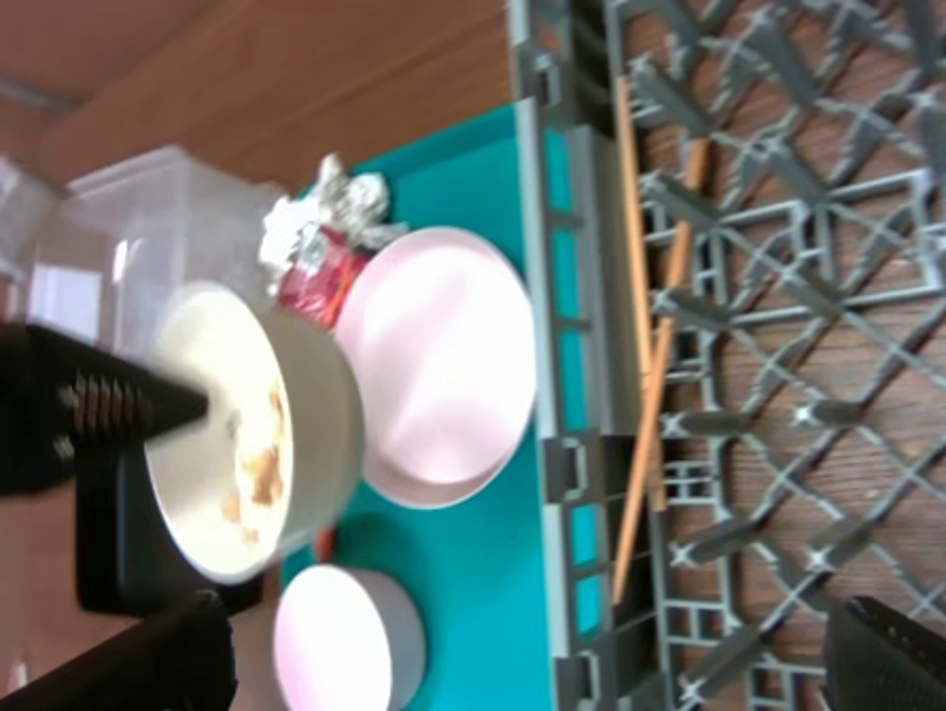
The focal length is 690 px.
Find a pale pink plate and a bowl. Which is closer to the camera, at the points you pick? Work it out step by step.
Pale pink plate: at (438, 319), depth ≈ 48.2 cm
Bowl: at (253, 474), depth ≈ 32.0 cm
Compare the depths: 32.0 < 48.2
Closer to the camera: bowl
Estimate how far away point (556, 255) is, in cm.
38.0
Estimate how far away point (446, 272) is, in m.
0.478
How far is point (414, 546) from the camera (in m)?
0.487
